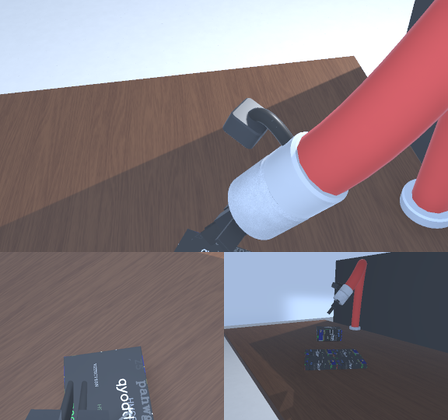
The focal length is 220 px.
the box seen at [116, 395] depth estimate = 23.1 centimetres
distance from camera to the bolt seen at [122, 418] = 21.7 centimetres
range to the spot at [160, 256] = 39.2 centimetres
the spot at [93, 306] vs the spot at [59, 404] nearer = The spot at [59, 404]
